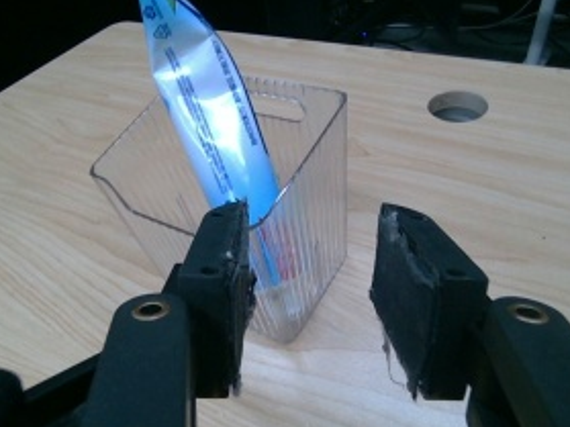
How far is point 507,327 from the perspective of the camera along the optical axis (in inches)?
2.59

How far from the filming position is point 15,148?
467 mm

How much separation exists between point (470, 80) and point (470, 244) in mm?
201

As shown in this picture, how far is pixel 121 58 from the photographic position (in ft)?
1.933

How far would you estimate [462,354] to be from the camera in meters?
0.077

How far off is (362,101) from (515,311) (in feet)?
1.227

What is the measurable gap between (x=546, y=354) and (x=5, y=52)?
91.4 centimetres

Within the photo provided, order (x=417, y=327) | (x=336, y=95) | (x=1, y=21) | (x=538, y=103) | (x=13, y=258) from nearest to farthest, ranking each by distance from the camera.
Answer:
1. (x=417, y=327)
2. (x=336, y=95)
3. (x=13, y=258)
4. (x=538, y=103)
5. (x=1, y=21)

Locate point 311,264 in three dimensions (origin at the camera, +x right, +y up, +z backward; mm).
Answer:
(14, -28, -242)

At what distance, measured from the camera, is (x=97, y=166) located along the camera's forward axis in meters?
0.228

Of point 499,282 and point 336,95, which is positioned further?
point 499,282

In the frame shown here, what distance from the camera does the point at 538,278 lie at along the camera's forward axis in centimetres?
26.1

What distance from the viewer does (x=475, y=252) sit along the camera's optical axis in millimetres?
281

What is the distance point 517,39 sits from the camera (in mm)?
1696

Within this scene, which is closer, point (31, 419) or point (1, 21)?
point (31, 419)

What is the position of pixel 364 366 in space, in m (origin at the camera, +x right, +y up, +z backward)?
(0.043, -0.083, -0.240)

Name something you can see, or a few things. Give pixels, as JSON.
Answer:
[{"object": "clear plastic bin", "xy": [254, 215]}]

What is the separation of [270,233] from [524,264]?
173 mm
